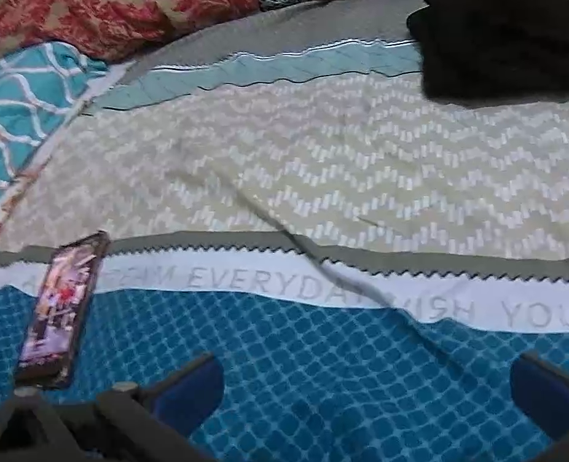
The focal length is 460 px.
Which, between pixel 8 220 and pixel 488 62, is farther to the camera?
pixel 8 220

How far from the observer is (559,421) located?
0.094 m

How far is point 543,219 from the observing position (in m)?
0.303

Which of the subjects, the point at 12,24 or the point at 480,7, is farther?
the point at 12,24

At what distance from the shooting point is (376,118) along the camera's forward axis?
0.444 metres

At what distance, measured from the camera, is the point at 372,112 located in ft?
1.485

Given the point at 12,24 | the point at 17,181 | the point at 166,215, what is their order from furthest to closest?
the point at 12,24 > the point at 17,181 > the point at 166,215

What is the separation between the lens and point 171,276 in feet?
1.168

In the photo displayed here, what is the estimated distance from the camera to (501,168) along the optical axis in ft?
1.159

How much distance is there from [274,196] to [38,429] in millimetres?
319

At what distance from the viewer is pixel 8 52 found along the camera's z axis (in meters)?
0.746

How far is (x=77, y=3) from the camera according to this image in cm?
75.9

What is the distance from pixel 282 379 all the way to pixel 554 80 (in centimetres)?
39.3

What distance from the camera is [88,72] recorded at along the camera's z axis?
0.775 m

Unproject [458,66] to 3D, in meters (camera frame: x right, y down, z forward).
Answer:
(0.170, -0.170, 0.419)

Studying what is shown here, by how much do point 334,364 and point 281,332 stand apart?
4.5 centimetres

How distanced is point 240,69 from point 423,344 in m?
0.472

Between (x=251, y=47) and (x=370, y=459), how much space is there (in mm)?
592

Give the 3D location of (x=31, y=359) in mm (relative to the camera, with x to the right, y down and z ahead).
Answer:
(-224, 104, 342)

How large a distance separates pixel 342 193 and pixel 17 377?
32.5cm

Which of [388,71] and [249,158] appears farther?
[388,71]

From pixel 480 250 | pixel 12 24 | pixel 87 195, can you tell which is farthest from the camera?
pixel 12 24

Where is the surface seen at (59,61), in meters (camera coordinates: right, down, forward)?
(-0.423, -0.305, 0.724)
